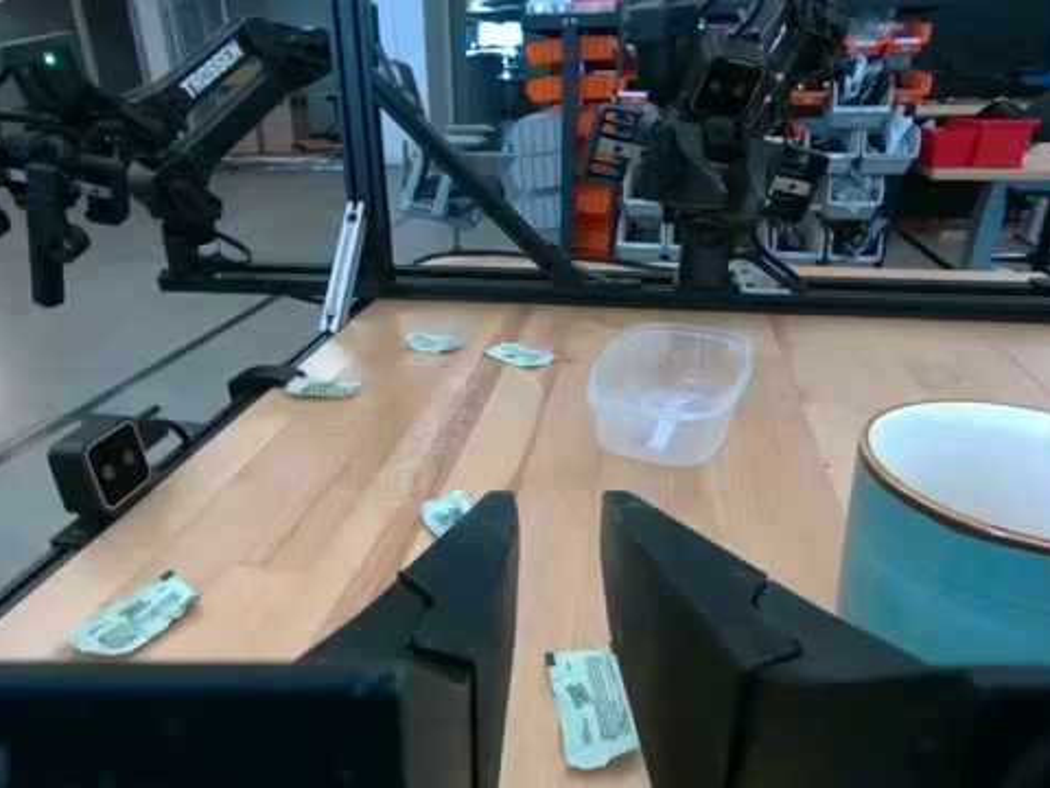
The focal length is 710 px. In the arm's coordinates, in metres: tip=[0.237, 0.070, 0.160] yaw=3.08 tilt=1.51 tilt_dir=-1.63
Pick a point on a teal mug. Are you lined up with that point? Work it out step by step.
Teal mug: pixel (1016, 537)
Spot straight below the gripper: below the image
Error right in the image ≈ 0.129 m
Error up in the image ≈ 0.066 m
Image right, in the arm's axes = (cos(yaw), sin(yaw)) = (cos(3.08), sin(3.08)) = (-0.998, 0.062)
Image up, in the arm's axes = (-sin(yaw), cos(yaw)) = (-0.062, -0.998)
Move = error right · image right + error up · image up = 0.129 · (-0.998, 0.062) + 0.066 · (-0.062, -0.998) = (-0.133, -0.058) m
Target = tip + move = (0.237, 0.070) + (-0.133, -0.058) = (0.104, 0.012) m
Distance to move = √((-0.133)² + (-0.058)²) = 0.145 m
Lined up (within 0.02 m)? 0.145 ≥ 0.02, so no
